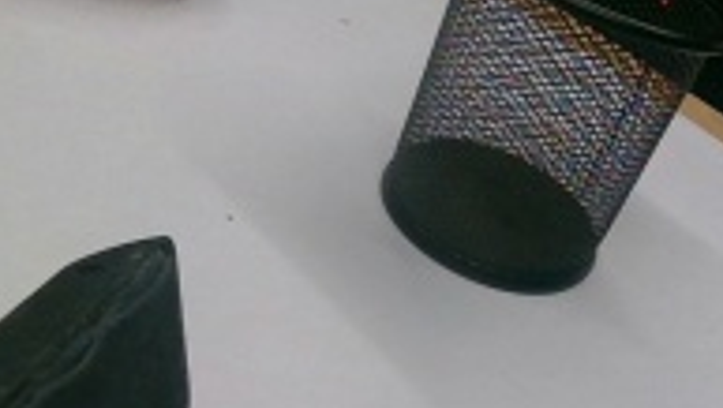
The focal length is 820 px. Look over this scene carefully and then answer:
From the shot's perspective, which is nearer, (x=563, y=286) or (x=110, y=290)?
(x=110, y=290)

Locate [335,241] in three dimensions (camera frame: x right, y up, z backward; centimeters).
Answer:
(-0.8, -1.2, -25.8)

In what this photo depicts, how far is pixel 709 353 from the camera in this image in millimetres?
264

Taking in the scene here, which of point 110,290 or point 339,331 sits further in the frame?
point 339,331

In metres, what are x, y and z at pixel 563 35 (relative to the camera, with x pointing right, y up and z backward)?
(0.055, 0.045, -0.216)

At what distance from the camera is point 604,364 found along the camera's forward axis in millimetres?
244

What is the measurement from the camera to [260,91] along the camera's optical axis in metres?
0.32

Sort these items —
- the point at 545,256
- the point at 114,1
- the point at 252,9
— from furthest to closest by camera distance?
1. the point at 252,9
2. the point at 114,1
3. the point at 545,256

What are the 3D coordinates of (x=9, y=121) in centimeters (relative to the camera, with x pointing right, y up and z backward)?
(-10.7, 2.5, -26.3)

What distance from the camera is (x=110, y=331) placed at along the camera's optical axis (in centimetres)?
7.7

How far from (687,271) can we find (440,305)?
0.12m

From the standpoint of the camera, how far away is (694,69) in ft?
0.75

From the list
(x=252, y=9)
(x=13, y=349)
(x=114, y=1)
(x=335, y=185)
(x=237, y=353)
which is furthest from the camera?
(x=252, y=9)

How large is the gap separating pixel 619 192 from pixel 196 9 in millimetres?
206

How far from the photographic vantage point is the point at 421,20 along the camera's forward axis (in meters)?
0.43

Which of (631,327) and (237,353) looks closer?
(237,353)

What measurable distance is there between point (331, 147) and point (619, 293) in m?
0.12

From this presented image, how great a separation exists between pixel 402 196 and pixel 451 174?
0.94 inches

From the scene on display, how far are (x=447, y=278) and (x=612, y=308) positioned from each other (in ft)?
0.20

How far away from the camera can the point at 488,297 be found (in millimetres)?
256

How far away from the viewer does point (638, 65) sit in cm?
21.7

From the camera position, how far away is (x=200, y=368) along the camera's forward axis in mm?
203

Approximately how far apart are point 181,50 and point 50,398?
0.28m
